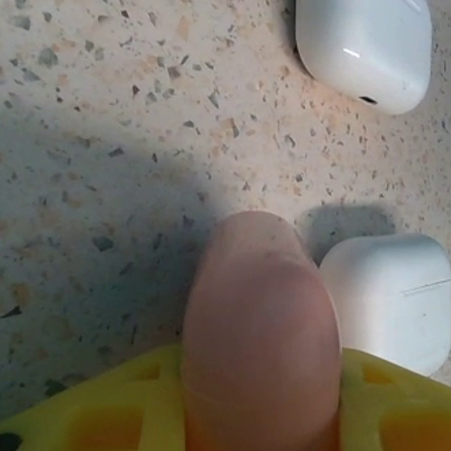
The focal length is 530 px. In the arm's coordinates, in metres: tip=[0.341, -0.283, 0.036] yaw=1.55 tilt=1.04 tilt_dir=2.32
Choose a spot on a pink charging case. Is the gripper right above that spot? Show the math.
Pink charging case: pixel (259, 361)
Going straight down, the gripper lands at: (171, 364)
Offset right in the picture ~ -0.024 m, ignoring height (the point only appears right of the landing spot because of the viewpoint)
Offset up in the picture ~ 0.008 m
Picture right, in the arm's axes = (cos(yaw), sin(yaw)) = (cos(1.55), sin(1.55)) = (0.021, 1.000)
Picture up, in the arm's axes = (-sin(yaw), cos(yaw)) = (-1.000, 0.021)
Move = offset right * picture right + offset up * picture up = -0.024 * (0.021, 1.000) + 0.008 * (-1.000, 0.021) = (-0.009, -0.024) m
Goal = tip + move = (0.341, -0.283) + (-0.009, -0.024) = (0.332, -0.307) m
Length of the move = sqrt((-0.009)**2 + (-0.024)**2) = 0.026 m
Lined up (within 0.02 m)? 0.026 >= 0.02, so no
